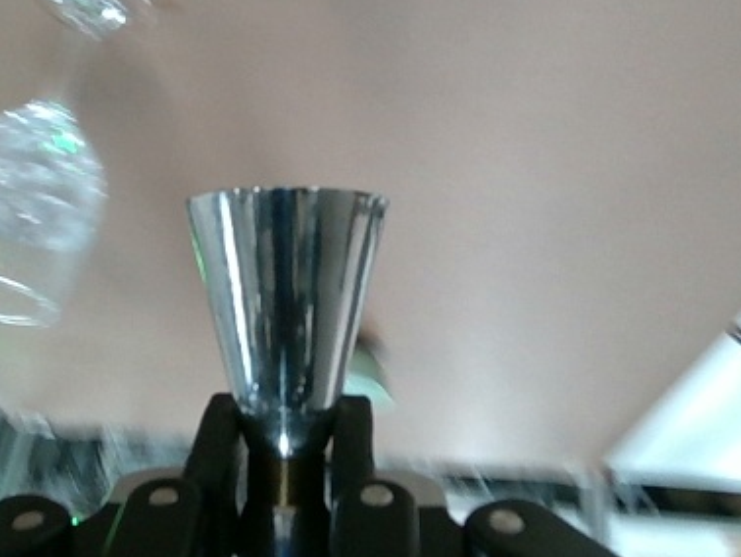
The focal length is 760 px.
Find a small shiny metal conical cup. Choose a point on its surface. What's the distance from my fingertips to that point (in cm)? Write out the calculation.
Where the fingertips would meet: at (287, 468), depth ≈ 16.4 cm
Small shiny metal conical cup: at (283, 255), depth ≈ 13.7 cm
Ahead = object depth - fingertip depth = 13.7 - 16.4 = -2.7 cm
Right of the fingertips ≈ 0.1 cm
Down from the fingertips ≈ -4.9 cm
Distance = √(ahead² + right² + down²) = √((-2.7)² + 0.1² + (-4.9)²) = 5.6 cm
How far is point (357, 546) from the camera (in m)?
0.102
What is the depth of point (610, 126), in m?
0.507
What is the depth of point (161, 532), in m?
0.108
